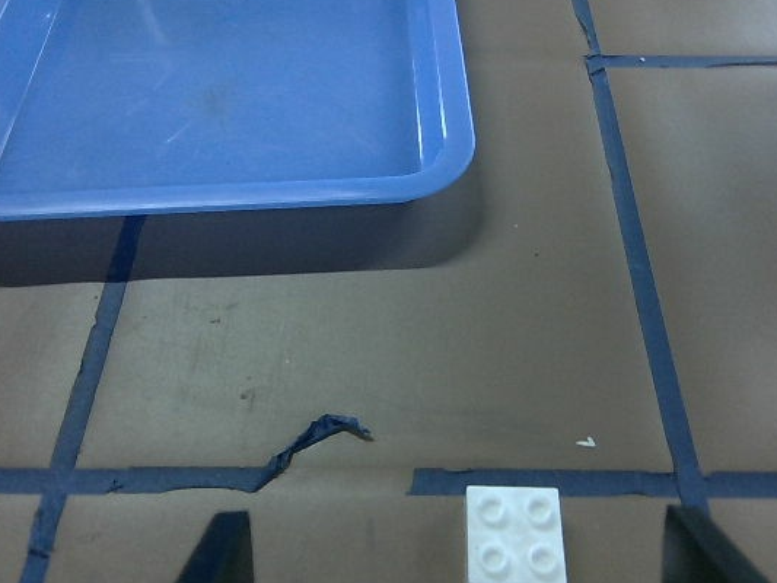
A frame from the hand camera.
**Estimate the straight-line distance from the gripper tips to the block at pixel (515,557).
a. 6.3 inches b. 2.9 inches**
b

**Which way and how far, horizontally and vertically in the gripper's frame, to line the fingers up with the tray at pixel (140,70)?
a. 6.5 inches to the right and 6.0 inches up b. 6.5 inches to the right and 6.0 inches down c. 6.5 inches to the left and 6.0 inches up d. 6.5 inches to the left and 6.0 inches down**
c

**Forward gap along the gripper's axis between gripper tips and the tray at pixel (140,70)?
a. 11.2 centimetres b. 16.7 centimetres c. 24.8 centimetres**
c

